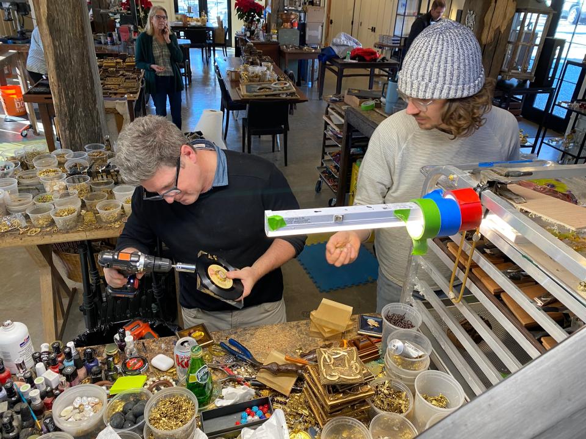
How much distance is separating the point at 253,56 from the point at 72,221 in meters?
6.64

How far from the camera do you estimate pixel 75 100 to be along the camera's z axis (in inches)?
140

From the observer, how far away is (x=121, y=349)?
5.73ft

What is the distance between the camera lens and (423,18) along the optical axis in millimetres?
7562

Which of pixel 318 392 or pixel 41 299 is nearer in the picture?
pixel 318 392

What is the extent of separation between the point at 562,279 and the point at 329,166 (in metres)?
4.56

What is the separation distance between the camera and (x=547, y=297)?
117 centimetres

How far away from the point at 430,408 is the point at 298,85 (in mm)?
10596

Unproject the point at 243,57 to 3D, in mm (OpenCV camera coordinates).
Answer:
(-1000, -3299, 8352)

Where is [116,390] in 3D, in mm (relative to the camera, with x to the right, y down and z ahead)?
(-649, 629, 1507)

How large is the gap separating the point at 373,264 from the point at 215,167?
2732 mm

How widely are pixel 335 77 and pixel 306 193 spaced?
779 cm

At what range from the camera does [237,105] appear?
662 cm

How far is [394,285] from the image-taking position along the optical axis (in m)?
2.16

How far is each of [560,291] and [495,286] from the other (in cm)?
29

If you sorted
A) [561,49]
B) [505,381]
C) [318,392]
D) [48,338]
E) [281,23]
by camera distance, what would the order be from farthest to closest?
[281,23], [561,49], [48,338], [318,392], [505,381]

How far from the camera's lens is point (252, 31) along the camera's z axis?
10.8m

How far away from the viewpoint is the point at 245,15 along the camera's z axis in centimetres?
1039

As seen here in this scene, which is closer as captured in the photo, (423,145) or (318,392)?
(318,392)

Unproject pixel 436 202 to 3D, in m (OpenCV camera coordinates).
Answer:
(0.35, -0.04, 1.01)

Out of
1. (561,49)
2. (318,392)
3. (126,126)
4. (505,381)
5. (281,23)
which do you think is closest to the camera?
(505,381)

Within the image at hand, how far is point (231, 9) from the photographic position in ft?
50.3

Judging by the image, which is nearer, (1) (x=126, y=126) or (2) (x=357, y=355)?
(2) (x=357, y=355)
